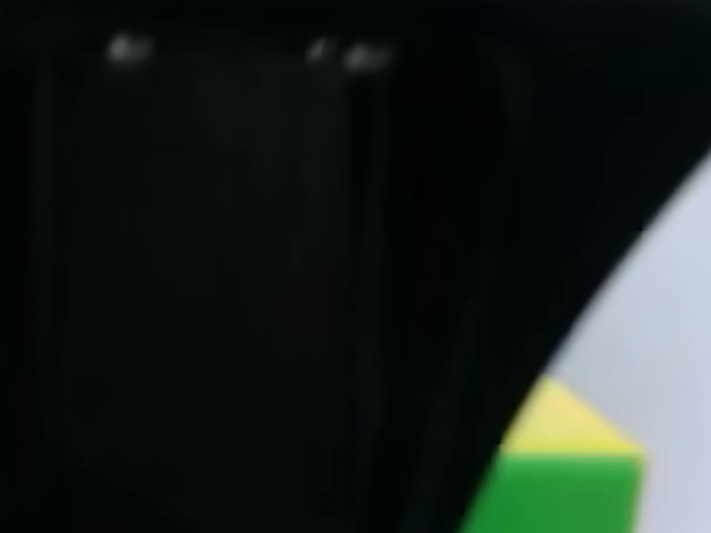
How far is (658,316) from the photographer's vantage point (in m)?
0.394

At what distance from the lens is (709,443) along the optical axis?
384 mm

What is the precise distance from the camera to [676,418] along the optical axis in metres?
0.386

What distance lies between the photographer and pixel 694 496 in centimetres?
37.9
